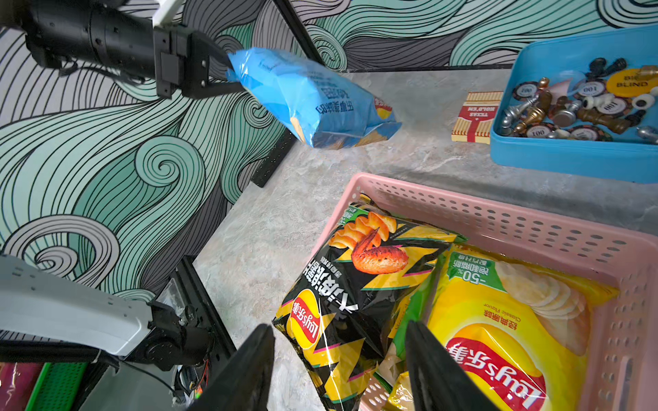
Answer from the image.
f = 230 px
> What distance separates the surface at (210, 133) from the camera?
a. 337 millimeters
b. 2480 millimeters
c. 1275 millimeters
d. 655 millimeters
d.
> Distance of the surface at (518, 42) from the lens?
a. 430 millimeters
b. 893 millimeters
a.
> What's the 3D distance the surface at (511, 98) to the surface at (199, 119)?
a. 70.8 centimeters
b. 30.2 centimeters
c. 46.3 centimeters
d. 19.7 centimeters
a.
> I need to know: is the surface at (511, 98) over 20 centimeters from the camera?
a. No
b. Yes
b.
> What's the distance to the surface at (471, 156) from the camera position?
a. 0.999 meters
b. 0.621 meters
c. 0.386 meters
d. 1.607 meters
c.
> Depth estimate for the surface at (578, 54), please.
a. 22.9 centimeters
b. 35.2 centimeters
b.
